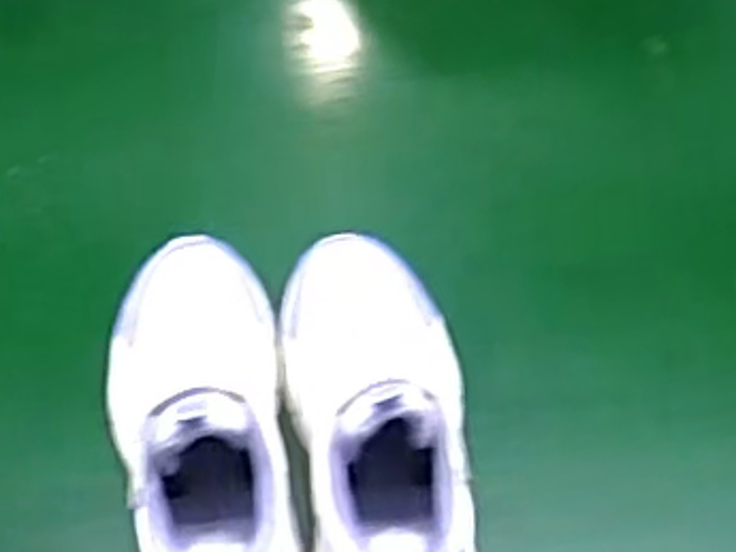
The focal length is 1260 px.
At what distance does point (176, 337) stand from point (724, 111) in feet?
1.330

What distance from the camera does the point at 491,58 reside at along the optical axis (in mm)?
917

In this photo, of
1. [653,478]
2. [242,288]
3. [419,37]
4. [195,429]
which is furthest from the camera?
[419,37]

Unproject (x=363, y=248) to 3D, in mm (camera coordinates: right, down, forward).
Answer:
(-3, -15, 712)

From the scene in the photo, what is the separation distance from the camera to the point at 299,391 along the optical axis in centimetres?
69.0

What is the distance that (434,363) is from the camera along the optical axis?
27.63 inches

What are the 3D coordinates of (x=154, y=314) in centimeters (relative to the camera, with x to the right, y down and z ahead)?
(-11.9, 2.1, 69.7)

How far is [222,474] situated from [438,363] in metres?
0.140

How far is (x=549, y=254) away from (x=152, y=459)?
0.370m

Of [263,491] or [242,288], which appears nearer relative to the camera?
[263,491]

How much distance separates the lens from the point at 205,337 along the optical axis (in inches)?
27.53

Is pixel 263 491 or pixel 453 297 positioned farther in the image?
pixel 453 297

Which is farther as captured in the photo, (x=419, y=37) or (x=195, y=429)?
(x=419, y=37)

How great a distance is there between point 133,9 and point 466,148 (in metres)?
0.292

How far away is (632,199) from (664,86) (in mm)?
82

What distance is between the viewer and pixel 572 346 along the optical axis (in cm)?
85.5

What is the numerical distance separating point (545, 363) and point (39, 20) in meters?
0.469

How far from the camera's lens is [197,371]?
697mm

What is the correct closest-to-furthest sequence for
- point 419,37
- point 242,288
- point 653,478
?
1. point 242,288
2. point 653,478
3. point 419,37

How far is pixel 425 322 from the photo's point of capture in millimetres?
709

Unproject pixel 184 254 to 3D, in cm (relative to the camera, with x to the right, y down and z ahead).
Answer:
(-10.4, -1.2, 70.6)

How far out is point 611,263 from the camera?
0.856 metres

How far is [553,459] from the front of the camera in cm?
84.7
